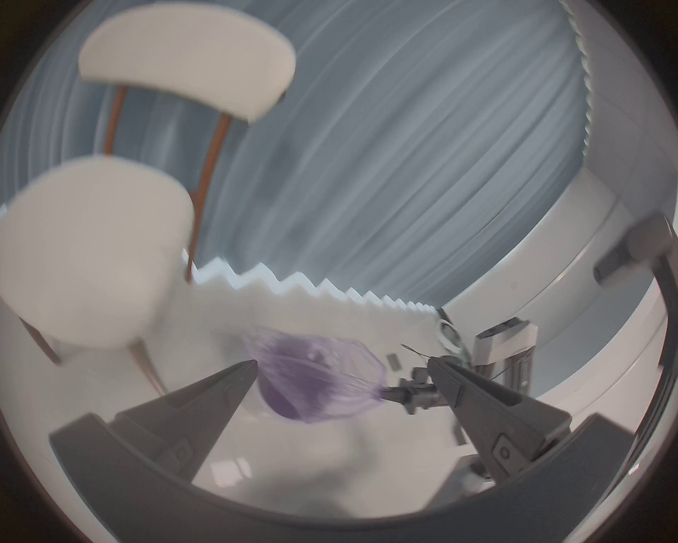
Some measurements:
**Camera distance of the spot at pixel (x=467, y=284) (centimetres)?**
Estimated at 179.0 centimetres.

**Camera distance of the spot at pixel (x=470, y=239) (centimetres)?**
Estimated at 109.8 centimetres.

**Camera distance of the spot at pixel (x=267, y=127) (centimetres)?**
Estimated at 38.8 centimetres.

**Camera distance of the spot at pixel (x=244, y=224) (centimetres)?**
Estimated at 60.6 centimetres.

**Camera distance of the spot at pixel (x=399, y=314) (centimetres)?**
Estimated at 146.8 centimetres.

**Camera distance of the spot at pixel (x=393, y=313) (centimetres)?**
Estimated at 142.2 centimetres.

